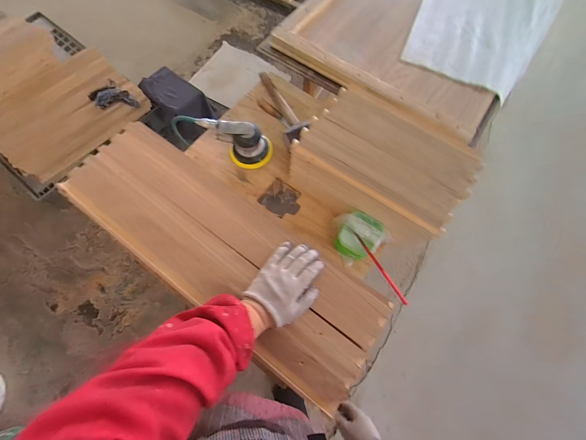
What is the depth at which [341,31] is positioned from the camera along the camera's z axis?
89.7 cm

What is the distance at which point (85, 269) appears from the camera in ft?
4.634

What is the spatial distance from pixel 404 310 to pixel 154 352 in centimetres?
136.7

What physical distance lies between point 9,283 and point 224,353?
188.8cm

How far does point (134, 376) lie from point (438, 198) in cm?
57.5

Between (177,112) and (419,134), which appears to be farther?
(177,112)

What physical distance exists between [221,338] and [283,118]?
2.082ft

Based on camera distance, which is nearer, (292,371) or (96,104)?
(292,371)

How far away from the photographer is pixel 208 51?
2.166 m

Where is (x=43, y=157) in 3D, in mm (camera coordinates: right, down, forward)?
(-1381, -346, 1391)

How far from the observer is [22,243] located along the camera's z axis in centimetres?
149.9

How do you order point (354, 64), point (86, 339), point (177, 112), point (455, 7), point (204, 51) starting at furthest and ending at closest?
point (204, 51), point (177, 112), point (86, 339), point (455, 7), point (354, 64)

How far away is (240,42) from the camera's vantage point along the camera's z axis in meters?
2.267

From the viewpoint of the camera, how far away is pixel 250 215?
0.509 metres

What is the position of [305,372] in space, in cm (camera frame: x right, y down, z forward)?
(2.0, 25.3, 41.7)

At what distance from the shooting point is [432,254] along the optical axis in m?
1.402

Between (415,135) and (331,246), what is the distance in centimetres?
32.1

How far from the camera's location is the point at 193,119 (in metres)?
0.689

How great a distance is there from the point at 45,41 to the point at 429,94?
6.844 feet

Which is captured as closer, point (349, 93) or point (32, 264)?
point (349, 93)

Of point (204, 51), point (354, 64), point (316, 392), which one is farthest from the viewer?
point (204, 51)

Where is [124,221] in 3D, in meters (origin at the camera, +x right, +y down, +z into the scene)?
(-0.329, 0.004, 0.490)

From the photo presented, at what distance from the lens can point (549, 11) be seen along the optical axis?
1122 mm
